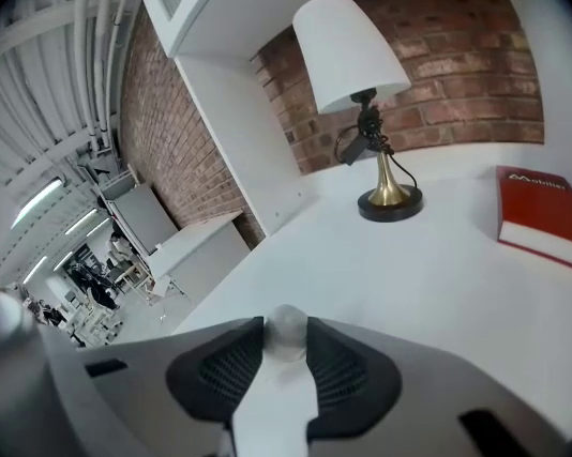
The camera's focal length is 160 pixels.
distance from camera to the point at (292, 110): 19in
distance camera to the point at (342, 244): 11in
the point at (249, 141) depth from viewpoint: 15in
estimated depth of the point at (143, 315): 77in
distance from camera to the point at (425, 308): 5in
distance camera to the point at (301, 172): 24in
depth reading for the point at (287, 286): 9in
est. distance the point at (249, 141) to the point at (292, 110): 9in
